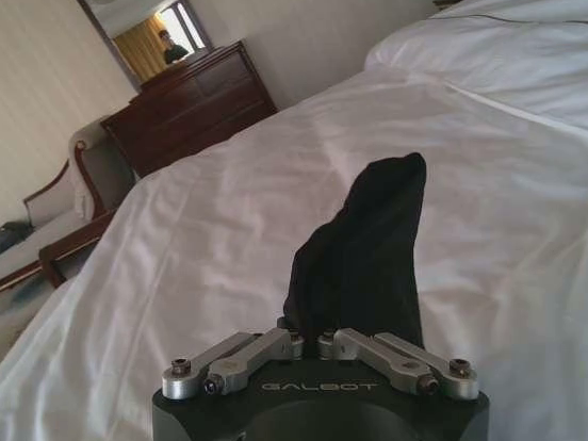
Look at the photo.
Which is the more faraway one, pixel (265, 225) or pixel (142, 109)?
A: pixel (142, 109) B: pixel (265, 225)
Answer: A
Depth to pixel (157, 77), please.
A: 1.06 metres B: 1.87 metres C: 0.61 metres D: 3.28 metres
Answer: D
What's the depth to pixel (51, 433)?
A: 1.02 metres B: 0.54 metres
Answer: B
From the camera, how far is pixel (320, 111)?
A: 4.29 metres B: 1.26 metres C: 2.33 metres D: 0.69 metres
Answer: B
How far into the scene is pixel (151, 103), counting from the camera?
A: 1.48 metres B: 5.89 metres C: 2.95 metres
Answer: C
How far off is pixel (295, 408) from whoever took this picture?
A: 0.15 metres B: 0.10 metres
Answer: B
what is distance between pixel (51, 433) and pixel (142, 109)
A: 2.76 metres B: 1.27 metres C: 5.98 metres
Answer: A
